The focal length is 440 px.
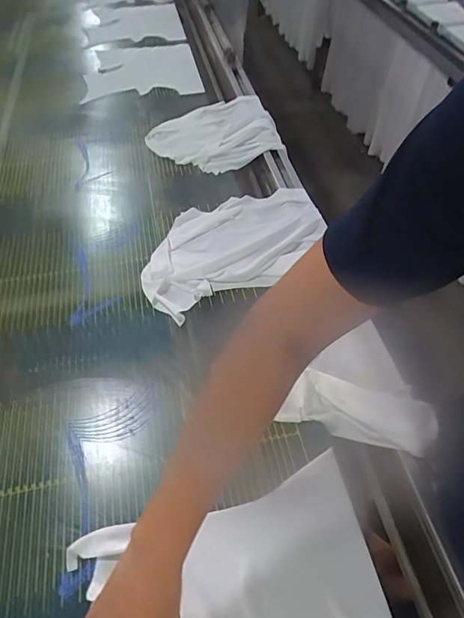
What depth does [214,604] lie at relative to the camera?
1.606 ft

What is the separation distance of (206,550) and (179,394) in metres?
0.22

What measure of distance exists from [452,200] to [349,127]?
230.0cm

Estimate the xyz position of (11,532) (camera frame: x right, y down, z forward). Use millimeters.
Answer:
(-274, 277, 548)

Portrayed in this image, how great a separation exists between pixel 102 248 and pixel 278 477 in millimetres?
527

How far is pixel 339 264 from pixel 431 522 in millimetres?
384

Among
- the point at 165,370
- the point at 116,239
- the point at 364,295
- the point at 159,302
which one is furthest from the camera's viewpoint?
the point at 116,239

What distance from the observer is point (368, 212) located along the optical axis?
314mm

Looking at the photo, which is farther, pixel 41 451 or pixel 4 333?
pixel 4 333

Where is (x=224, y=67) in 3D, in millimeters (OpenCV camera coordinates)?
(-23, -708, 1295)

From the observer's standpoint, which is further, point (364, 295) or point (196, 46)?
point (196, 46)

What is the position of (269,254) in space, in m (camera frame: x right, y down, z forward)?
(0.069, -0.099, 0.807)

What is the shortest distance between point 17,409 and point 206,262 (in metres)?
0.39

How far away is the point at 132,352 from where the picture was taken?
0.71 meters

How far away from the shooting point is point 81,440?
2.024 feet

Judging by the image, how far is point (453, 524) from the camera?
0.52m

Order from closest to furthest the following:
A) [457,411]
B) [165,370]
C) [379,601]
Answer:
[379,601] → [457,411] → [165,370]

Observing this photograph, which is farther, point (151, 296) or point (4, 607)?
point (151, 296)

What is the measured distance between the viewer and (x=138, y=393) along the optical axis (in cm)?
66.6

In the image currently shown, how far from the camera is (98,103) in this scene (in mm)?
1179

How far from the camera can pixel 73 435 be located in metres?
0.62

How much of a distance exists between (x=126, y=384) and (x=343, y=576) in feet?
1.26

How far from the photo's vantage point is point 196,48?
1150 millimetres
